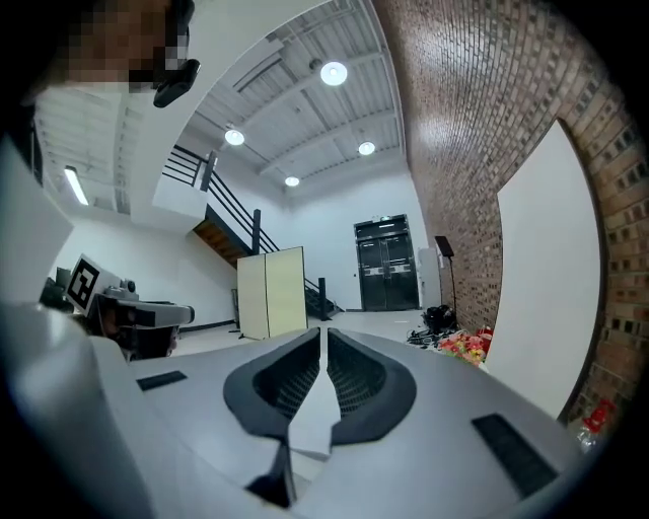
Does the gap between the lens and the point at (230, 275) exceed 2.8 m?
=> yes
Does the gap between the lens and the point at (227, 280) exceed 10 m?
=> no
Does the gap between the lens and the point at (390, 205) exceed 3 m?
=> yes
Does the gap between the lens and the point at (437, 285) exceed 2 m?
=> yes
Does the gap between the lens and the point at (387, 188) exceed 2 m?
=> yes
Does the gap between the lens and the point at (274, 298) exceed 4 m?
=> no
